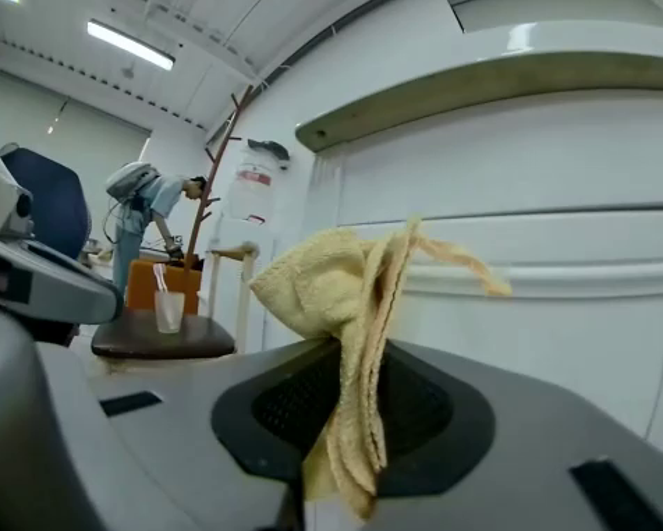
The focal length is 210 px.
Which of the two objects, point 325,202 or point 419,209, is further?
point 325,202

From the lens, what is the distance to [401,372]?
0.262 feet

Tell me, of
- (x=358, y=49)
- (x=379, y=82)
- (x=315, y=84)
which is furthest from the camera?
(x=315, y=84)

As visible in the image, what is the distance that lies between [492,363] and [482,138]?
5.87 inches

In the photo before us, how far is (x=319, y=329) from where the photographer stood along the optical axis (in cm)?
11.1

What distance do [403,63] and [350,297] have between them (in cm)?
125.6

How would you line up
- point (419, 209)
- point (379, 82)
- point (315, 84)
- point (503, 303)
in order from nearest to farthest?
point (503, 303)
point (419, 209)
point (379, 82)
point (315, 84)

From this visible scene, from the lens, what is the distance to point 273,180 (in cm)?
116.1

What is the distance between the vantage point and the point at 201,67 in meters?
1.838

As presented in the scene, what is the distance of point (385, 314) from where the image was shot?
94mm

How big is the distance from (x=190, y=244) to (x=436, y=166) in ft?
3.840

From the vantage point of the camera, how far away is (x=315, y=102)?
117.9 cm

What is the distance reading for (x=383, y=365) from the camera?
0.300 ft

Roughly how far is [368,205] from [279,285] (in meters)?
0.098

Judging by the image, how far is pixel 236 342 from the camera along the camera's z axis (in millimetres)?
512

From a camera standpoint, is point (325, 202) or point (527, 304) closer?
point (527, 304)

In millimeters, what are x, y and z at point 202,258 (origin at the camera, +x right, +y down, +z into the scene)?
(-1304, -43, 2018)

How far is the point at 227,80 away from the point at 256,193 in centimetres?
242.0

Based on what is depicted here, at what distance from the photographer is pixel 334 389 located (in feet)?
0.343

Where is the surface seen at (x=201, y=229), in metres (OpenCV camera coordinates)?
(-1.515, -0.380, 2.272)

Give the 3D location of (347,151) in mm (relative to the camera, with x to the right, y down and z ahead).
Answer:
(14, -113, 190)

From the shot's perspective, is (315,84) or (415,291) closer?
(415,291)

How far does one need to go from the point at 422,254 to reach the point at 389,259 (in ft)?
0.160
